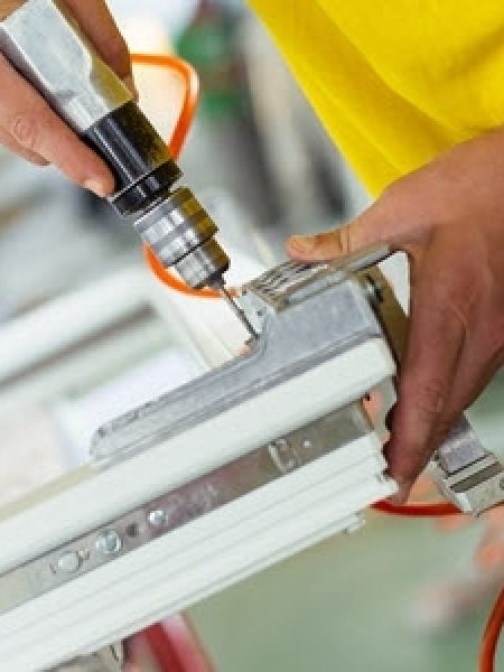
the drill bit distance from lens (inches) = 29.1
distance from the spot at (329, 455) to the drill bit located at (235, 308) (inches) = 3.8
the spot at (329, 455) compared to the spot at (298, 568), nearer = spot at (329, 455)
Euclidean the spot at (225, 490)–the spot at (298, 568) (inches) = 7.9
distance from camera to the spot at (225, 490) (inches) = 25.9
the spot at (475, 308) camera range (inches) = 29.3
